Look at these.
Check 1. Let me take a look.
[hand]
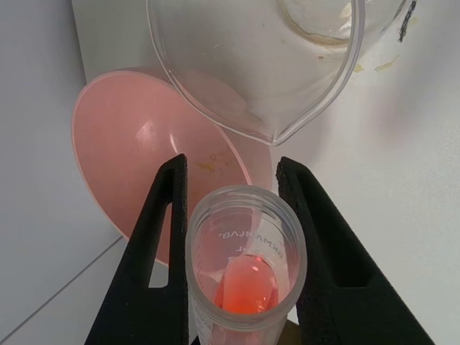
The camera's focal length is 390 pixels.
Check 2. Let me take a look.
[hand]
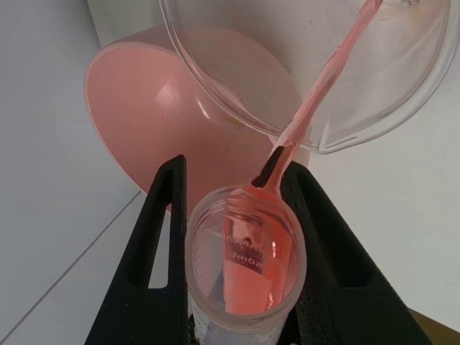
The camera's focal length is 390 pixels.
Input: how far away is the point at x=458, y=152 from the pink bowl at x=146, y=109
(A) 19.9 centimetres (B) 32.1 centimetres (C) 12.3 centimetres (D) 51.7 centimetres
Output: (A)
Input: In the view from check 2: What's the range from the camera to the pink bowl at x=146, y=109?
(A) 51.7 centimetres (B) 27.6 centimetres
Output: (B)
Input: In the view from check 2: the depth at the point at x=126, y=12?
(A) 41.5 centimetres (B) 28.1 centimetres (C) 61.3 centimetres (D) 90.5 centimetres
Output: (B)
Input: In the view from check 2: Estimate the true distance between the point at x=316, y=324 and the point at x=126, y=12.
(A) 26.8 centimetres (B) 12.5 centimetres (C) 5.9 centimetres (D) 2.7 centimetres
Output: (A)
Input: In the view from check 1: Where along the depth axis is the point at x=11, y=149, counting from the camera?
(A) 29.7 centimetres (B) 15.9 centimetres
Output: (A)
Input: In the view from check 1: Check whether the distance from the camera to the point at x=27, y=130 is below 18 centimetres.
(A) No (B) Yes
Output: (A)
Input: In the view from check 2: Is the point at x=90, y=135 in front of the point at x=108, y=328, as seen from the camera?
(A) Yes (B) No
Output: (B)
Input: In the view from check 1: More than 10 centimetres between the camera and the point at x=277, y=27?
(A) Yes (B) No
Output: (A)
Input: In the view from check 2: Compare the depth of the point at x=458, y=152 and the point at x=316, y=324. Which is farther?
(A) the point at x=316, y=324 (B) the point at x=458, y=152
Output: (B)
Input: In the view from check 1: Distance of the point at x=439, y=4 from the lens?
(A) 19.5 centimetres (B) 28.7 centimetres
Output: (A)
